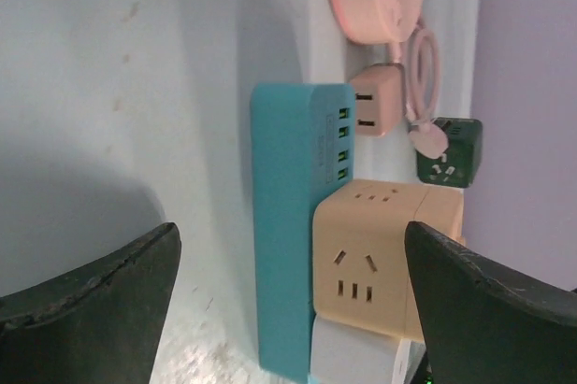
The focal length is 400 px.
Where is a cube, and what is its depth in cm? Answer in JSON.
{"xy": [371, 246], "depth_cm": 16.8}
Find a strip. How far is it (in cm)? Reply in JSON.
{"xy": [287, 162], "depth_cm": 18.0}
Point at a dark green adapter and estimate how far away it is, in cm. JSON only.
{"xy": [450, 148], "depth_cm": 40.0}
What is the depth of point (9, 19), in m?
0.10
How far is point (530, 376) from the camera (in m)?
0.07
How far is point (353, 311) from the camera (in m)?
0.18
